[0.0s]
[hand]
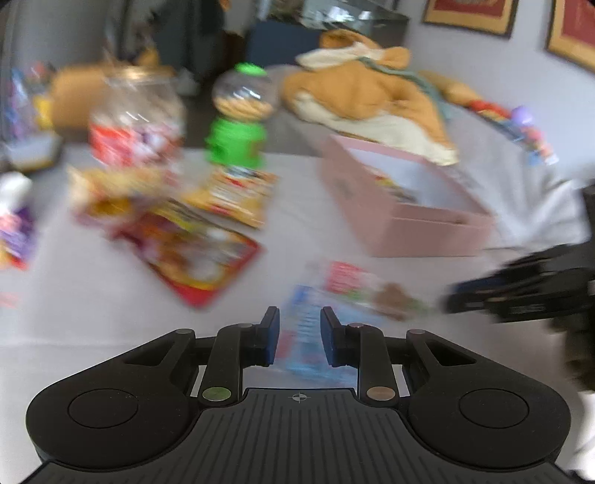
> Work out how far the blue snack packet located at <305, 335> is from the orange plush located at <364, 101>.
Taking depth into account, the blue snack packet located at <305, 335> and the orange plush located at <364, 101> are 98 centimeters apart.
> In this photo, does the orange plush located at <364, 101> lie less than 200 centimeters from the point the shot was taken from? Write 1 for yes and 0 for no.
1
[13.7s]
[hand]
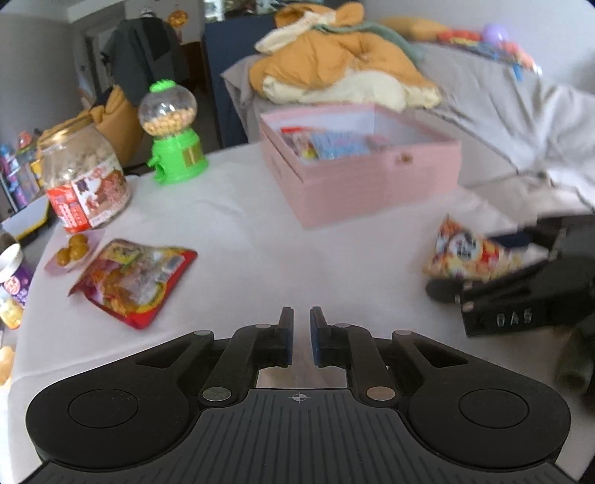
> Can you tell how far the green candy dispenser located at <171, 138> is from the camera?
Looking through the camera, the green candy dispenser located at <171, 138> is about 35 centimeters away.
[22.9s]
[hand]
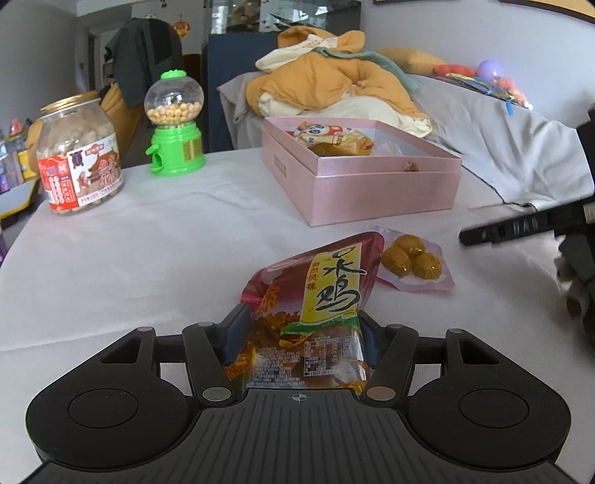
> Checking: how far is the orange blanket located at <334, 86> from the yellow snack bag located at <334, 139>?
The vector from the orange blanket located at <334, 86> to the yellow snack bag located at <334, 139> has a length of 79 centimeters.
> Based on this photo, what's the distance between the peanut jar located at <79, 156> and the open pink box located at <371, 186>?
The segment joining the peanut jar located at <79, 156> and the open pink box located at <371, 186> has a length of 33 centimeters.
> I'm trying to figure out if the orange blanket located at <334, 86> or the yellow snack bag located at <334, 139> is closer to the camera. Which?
Out of the orange blanket located at <334, 86> and the yellow snack bag located at <334, 139>, closest to the camera is the yellow snack bag.
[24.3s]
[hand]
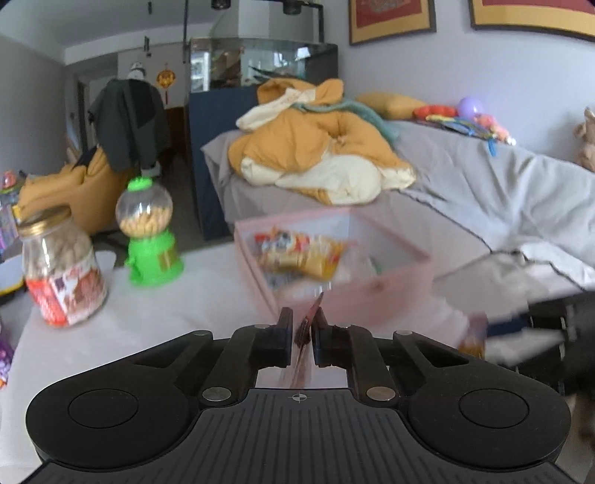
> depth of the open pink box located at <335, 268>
The camera is separated from the open pink box located at <335, 268> by 31 centimeters.
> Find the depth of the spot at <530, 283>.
The spot at <530, 283> has a depth from the camera of 46 centimeters.
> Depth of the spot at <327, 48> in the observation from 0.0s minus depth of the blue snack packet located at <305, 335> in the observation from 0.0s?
Behind the blue snack packet located at <305, 335> in the observation from 0.0s, at a greater camera distance, sits the spot at <327, 48> in the observation from 0.0s, by 110 centimeters.
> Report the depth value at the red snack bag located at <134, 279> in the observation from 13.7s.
The distance from the camera to the red snack bag located at <134, 279> in the observation from 13.7s is 22 centimeters.
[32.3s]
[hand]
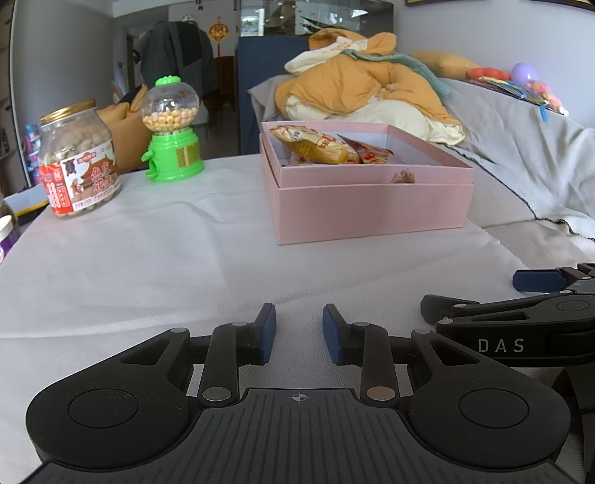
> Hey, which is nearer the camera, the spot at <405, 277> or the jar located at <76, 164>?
Comparing how far the spot at <405, 277> and the jar located at <76, 164> are from the camera, the nearer is the spot at <405, 277>.
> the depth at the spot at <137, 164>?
From the lens, the spot at <137, 164> is about 139 centimeters away.
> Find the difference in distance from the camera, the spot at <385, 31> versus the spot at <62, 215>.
How much farther the spot at <385, 31> is than the spot at <62, 215> from the camera: 109 centimeters.
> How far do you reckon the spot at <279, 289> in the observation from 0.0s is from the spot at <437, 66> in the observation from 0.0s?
A straight line from the spot at <279, 289> in the observation from 0.0s to the spot at <437, 66> in the observation from 0.0s would be 172 centimeters long.
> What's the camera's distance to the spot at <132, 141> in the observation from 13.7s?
Relative to the camera, the spot at <132, 141> in the observation from 13.7s sits at a depth of 129 centimeters.
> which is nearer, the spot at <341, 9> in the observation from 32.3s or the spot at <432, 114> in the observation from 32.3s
Between the spot at <341, 9> in the observation from 32.3s and the spot at <432, 114> in the observation from 32.3s, the one closer to the camera is the spot at <432, 114> in the observation from 32.3s.
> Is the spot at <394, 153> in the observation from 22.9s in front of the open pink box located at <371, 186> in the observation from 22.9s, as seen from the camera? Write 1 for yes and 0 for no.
0
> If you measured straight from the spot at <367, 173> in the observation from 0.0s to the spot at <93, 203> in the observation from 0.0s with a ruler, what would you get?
Taking depth into account, the spot at <367, 173> in the observation from 0.0s and the spot at <93, 203> in the observation from 0.0s are 30 centimeters apart.
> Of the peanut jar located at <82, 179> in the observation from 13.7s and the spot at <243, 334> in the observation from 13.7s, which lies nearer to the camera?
From the camera's viewpoint, the closer of the peanut jar located at <82, 179> in the observation from 13.7s and the spot at <243, 334> in the observation from 13.7s is the spot at <243, 334> in the observation from 13.7s.
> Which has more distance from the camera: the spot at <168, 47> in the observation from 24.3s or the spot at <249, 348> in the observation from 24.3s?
Comparing the spot at <249, 348> in the observation from 24.3s with the spot at <168, 47> in the observation from 24.3s, the object at greater depth is the spot at <168, 47> in the observation from 24.3s.
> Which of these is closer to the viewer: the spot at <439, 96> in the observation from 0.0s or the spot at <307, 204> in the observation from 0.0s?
Of the spot at <307, 204> in the observation from 0.0s and the spot at <439, 96> in the observation from 0.0s, the one nearer the lens is the spot at <307, 204> in the observation from 0.0s.
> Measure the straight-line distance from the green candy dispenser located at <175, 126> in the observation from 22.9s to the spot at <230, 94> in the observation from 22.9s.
The estimated distance from the spot at <230, 94> in the observation from 22.9s to the green candy dispenser located at <175, 126> in the observation from 22.9s is 119 centimeters.
